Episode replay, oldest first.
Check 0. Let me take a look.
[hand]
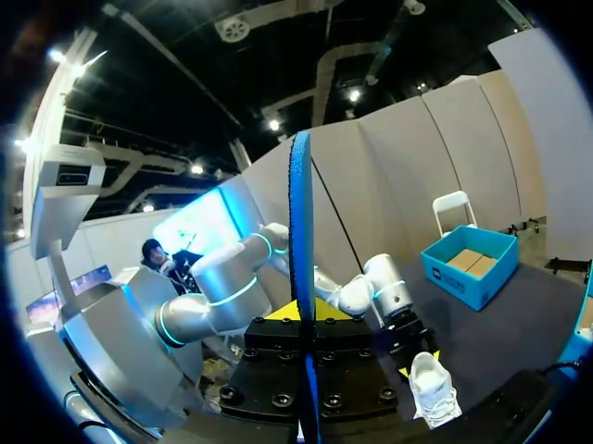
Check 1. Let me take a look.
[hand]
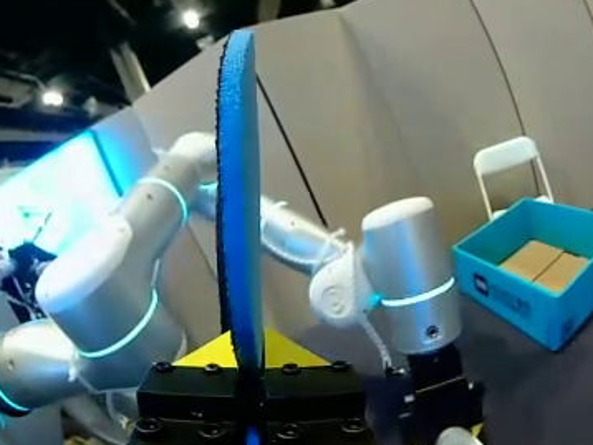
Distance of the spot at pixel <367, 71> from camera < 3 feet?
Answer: no
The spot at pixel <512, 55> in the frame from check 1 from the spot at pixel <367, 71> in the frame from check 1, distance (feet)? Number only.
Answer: 3.1
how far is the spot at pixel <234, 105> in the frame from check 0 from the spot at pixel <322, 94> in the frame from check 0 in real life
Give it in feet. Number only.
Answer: 7.6
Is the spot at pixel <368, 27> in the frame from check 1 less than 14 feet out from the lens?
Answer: yes
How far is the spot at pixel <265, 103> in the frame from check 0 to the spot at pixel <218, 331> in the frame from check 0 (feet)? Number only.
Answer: 16.7
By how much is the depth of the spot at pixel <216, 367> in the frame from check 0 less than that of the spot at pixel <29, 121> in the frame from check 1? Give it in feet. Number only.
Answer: 7.5
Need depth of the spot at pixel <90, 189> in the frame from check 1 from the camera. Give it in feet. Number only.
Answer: 5.7
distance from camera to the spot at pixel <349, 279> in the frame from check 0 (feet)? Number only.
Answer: 6.1
